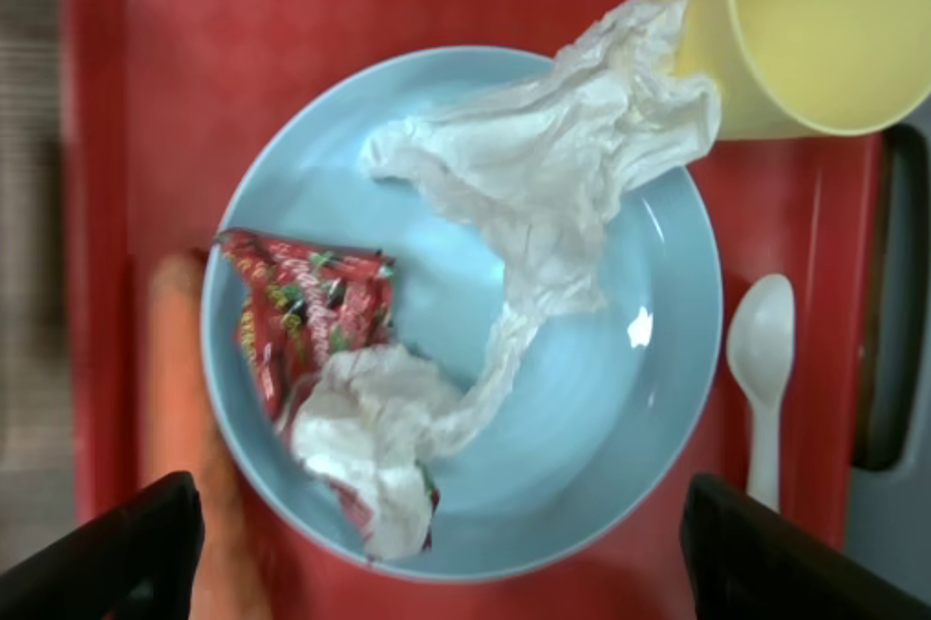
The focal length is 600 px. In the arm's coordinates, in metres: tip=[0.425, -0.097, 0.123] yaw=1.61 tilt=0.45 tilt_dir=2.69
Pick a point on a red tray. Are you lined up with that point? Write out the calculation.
Red tray: at (209, 42)
Spot straight below the gripper: (379, 381)
Error right in the picture ≈ -0.053 m
Error up in the picture ≈ 0.110 m
Picture right, in the arm's axes = (cos(yaw), sin(yaw)) = (cos(1.61), sin(1.61)) = (-0.039, 0.999)
Picture up, in the arm's axes = (-sin(yaw), cos(yaw)) = (-0.999, -0.039)
Move = error right * picture right + error up * picture up = -0.053 * (-0.039, 0.999) + 0.110 * (-0.999, -0.039) = (-0.108, -0.057) m
Target = tip + move = (0.425, -0.097) + (-0.108, -0.057) = (0.317, -0.154) m
Distance to move = sqrt((-0.108)^2 + (-0.057)^2) = 0.122 m
Lined up (within 0.02 m)? 0.122 >= 0.02, so no
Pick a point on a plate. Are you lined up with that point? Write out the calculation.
Plate: at (578, 447)
Spot straight below the gripper: (379, 381)
Error right in the picture ≈ 0.083 m
Error up in the picture ≈ -0.036 m
Picture right, in the arm's axes = (cos(yaw), sin(yaw)) = (cos(1.61), sin(1.61)) = (-0.039, 0.999)
Picture up, in the arm's axes = (-sin(yaw), cos(yaw)) = (-0.999, -0.039)
Move = error right * picture right + error up * picture up = 0.083 * (-0.039, 0.999) + (-0.036) * (-0.999, -0.039) = (0.033, 0.084) m
Target = tip + move = (0.425, -0.097) + (0.033, 0.084) = (0.458, -0.013) m
Distance to move = sqrt(0.033^2 + 0.084^2) = 0.090 m
Lined up (within 0.02 m)? 0.090 >= 0.02, so no
